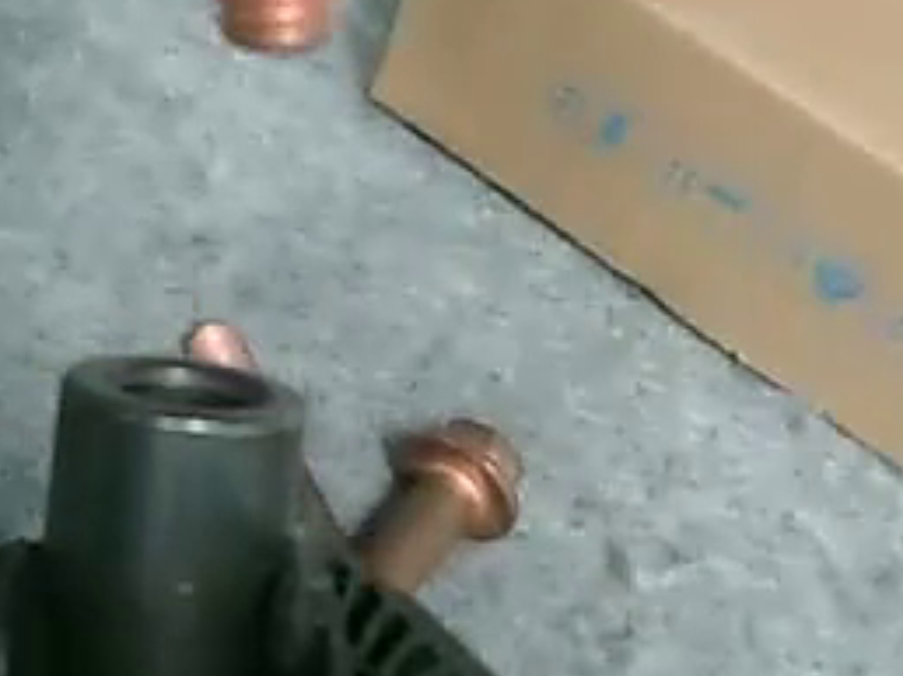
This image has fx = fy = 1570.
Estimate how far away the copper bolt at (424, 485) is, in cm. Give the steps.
Real span ~ 1.8 cm
Edges: (398, 444), (461, 541)
Apparent span = sqrt((461 - 398)**2 + (541 - 444)**2) = 116 px
Depth = focal length * real span / apparent span = 1570 * 1.8 / 116 = 24.4 cm
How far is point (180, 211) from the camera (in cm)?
27.4
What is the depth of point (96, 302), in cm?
25.6
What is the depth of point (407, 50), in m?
0.29
